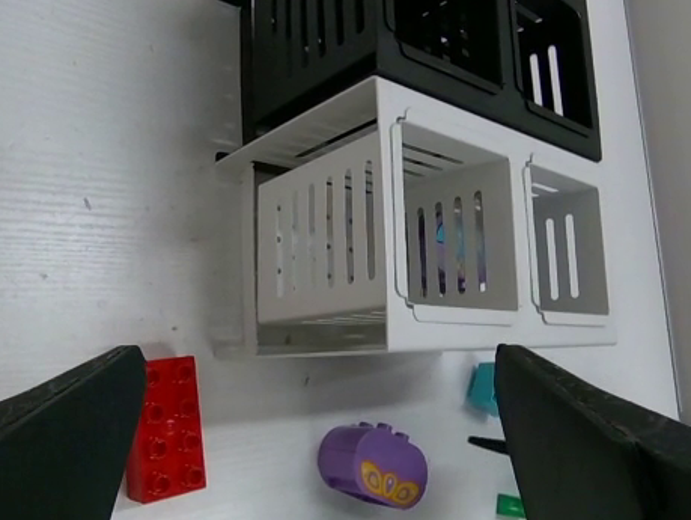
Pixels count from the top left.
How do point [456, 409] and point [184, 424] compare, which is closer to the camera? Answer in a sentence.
Point [184, 424] is nearer the lens.
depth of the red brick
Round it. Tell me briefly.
About 10 inches from the camera.
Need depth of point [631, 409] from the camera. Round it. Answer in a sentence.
I'd estimate 4 inches.
